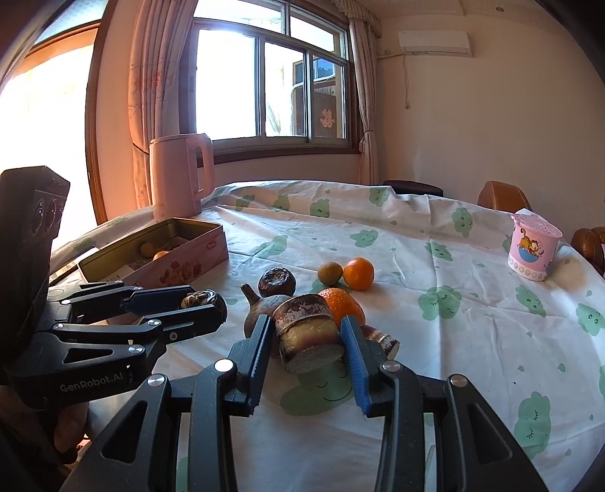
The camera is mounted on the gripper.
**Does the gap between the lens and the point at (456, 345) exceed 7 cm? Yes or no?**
yes

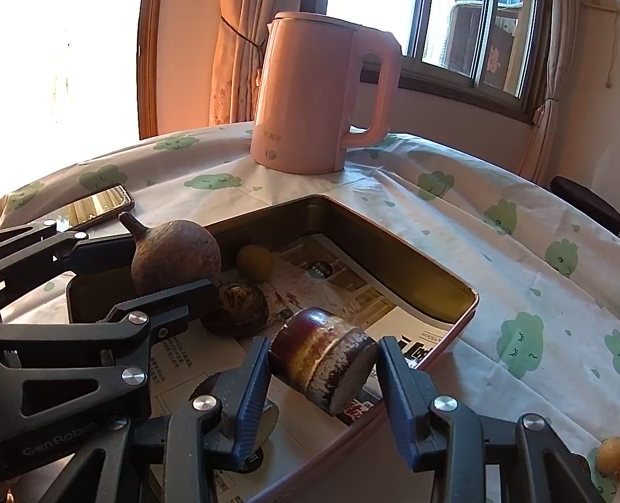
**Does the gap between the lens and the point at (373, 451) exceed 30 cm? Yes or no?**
no

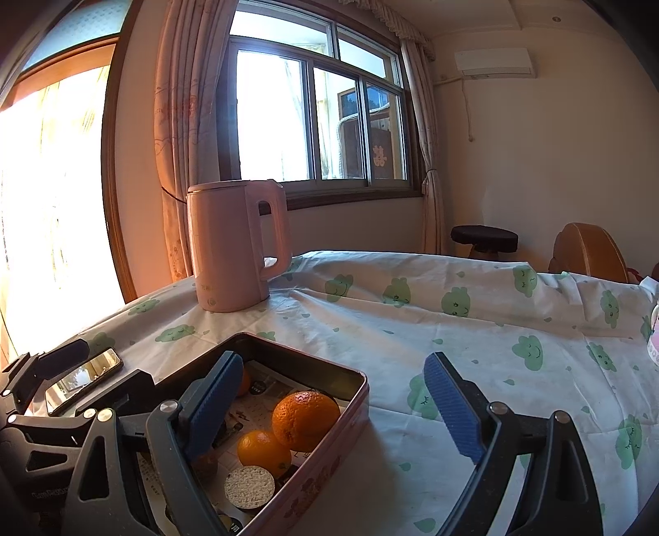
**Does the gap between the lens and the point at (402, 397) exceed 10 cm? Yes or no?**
yes

